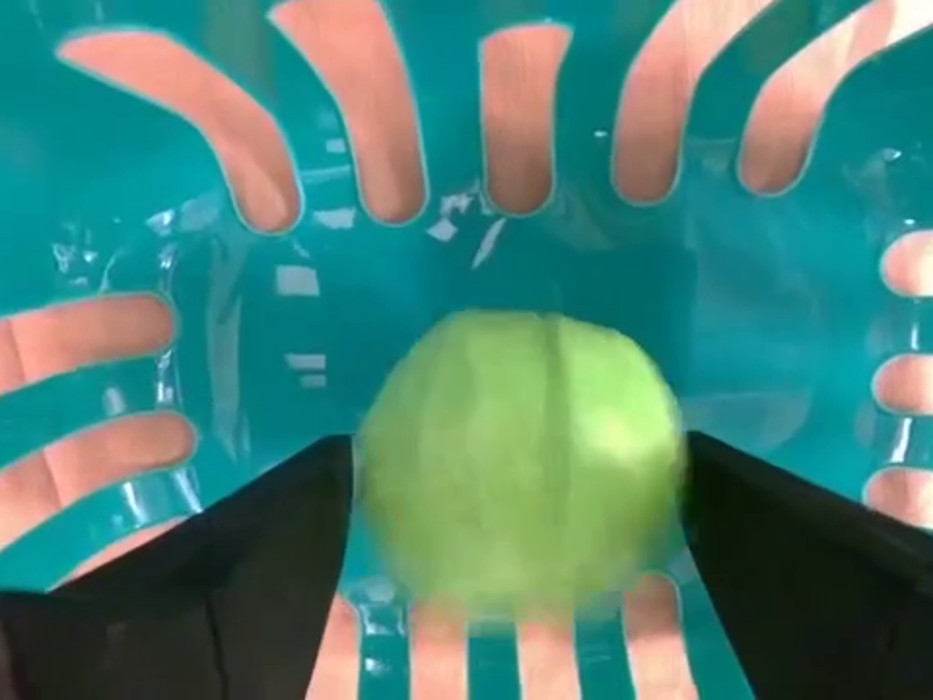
Relative to the jaws and in their own frame, the round light-green toy fruit is 0.2 centimeters left, 0.9 centimeters up and 1.0 centimeters back.
